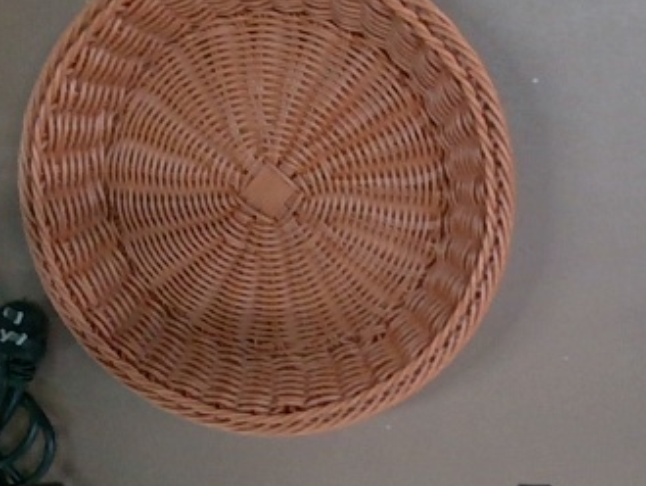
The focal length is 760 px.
<question>what is distance of pixel (96, 145) to the camera
[inches]</question>
<answer>about 19.0 inches</answer>
<question>Estimate the distance from the camera to pixel (224, 177). [inches]</question>
<answer>about 19.0 inches</answer>
<question>Check which of pixel (126, 445) and pixel (124, 63) is farther from the camera.</question>
<answer>pixel (126, 445)</answer>
<question>Tell me how far into the scene pixel (267, 387) sits, measured from the camera. [inches]</question>
<answer>about 19.2 inches</answer>
<question>What's the z-distance of pixel (220, 61) from the camera (inches)?</question>
<answer>about 18.5 inches</answer>
<question>How much distance separates the camera from pixel (519, 375) (inches)?</question>
<answer>about 19.6 inches</answer>
<question>Tell me the distance between pixel (519, 375) and pixel (220, 61). [inches]</question>
<answer>about 11.0 inches</answer>
